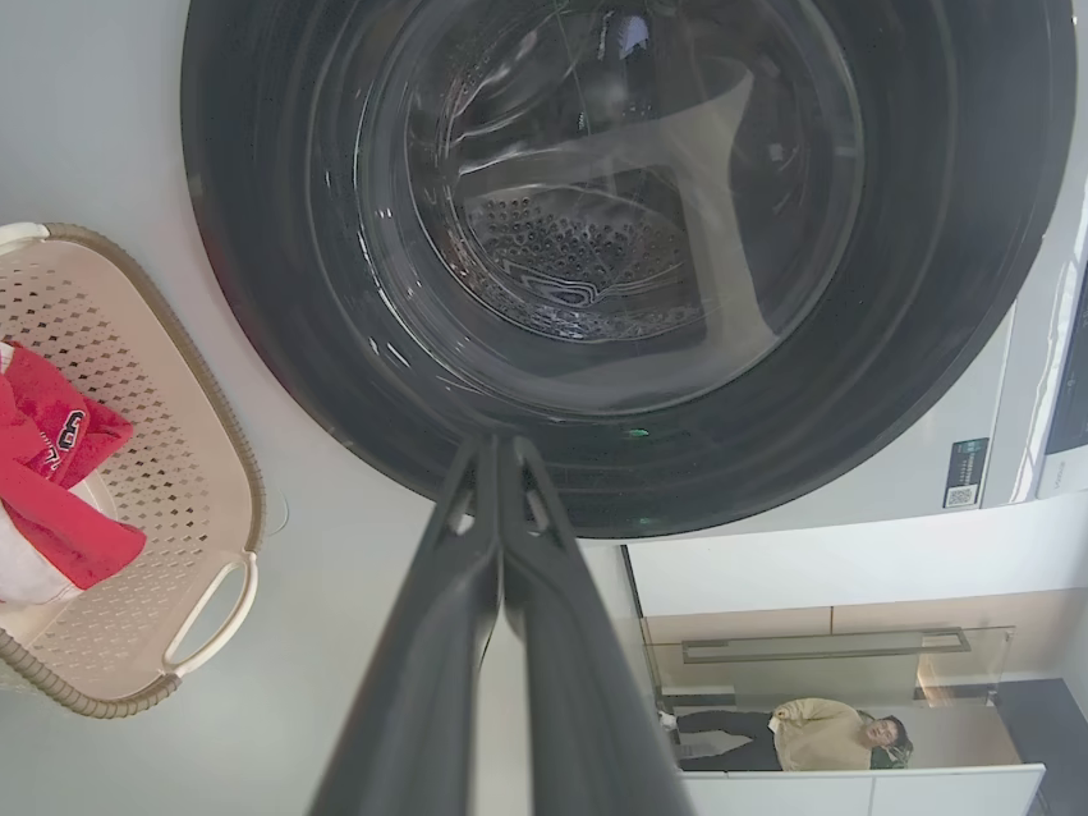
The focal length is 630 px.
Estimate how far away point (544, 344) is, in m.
0.443
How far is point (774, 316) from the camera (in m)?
0.388
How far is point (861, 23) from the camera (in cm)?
30.2
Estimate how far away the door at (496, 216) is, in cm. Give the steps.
Actual span ≈ 43.5 cm
Edges: (196, 216), (1049, 216)
Apparent span = 1049 - 196 = 853 px
Depth = focal length × actual span / apparent span = 630 × 43.5 / 853 = 32.1 cm
